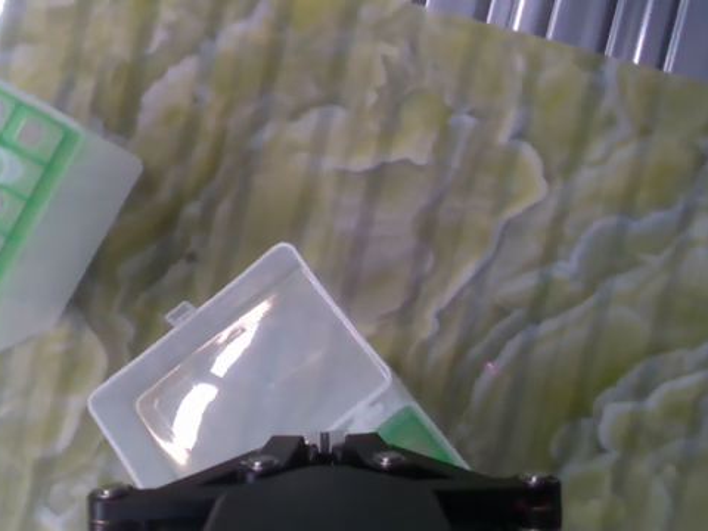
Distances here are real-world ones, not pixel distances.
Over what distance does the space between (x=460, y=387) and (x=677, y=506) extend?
0.164 m

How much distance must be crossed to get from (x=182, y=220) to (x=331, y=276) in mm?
100

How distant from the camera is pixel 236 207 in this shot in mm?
418

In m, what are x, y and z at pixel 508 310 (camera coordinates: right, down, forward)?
(0.099, 0.029, 0.430)

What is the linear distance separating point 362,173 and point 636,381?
22.2 centimetres

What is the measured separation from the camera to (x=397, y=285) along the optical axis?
1.395 feet

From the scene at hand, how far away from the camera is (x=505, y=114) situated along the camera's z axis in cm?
42.4

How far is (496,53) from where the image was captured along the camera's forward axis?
1.385ft

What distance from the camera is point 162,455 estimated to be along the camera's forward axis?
0.352 m

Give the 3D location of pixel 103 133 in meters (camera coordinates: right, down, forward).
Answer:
(-0.155, -0.082, 0.411)

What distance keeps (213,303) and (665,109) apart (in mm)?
310

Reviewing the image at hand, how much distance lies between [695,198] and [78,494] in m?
0.436

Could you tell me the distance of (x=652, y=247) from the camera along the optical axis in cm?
43.3

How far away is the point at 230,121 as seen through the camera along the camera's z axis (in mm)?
415

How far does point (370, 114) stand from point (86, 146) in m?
0.184

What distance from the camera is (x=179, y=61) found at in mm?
411

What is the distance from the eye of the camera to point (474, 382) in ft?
1.415

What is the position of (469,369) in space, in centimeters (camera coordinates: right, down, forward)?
(7.4, 6.7, 43.0)
